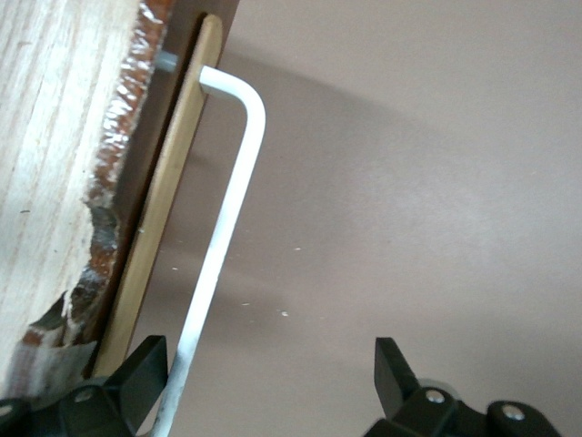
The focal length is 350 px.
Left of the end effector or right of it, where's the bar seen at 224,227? Left
